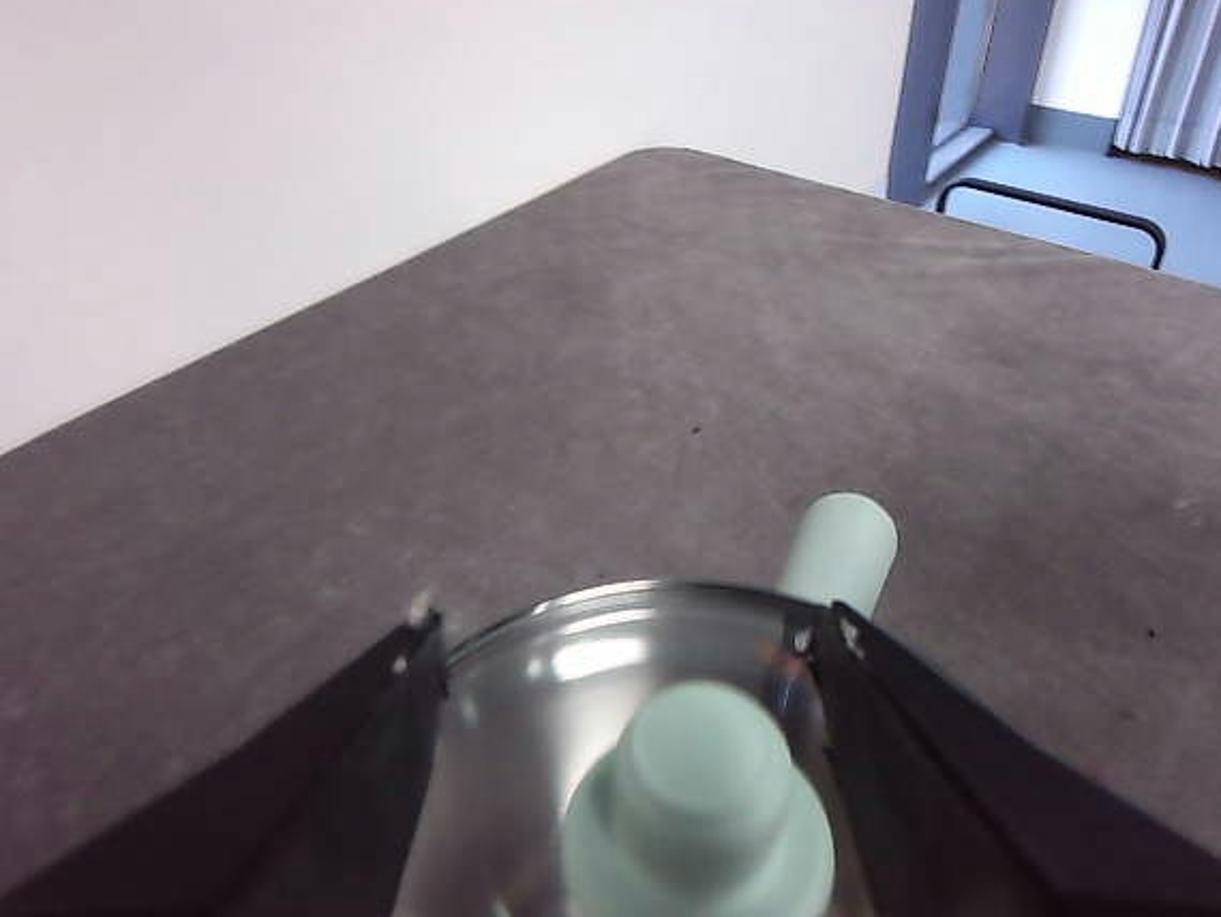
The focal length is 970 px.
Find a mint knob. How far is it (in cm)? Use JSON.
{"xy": [697, 819], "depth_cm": 16.0}
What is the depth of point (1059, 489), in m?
0.511
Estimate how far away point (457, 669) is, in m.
0.226
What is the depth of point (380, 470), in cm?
52.0
